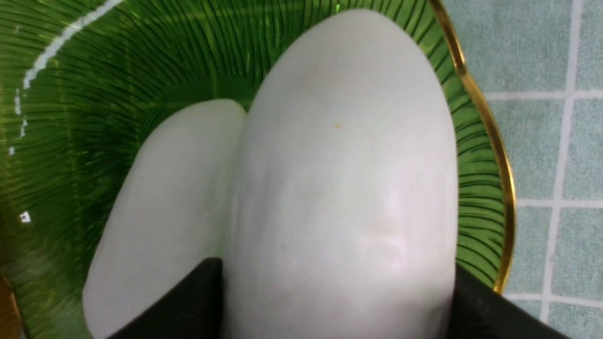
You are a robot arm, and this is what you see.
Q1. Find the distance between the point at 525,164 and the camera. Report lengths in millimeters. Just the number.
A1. 157

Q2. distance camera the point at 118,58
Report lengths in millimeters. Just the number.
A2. 202

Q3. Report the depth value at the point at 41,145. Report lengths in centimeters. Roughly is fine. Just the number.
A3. 22

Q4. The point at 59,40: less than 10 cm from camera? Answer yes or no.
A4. No.

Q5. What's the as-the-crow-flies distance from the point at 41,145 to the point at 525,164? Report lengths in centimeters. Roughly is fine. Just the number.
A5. 22

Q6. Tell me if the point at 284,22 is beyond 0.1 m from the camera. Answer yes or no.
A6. Yes.

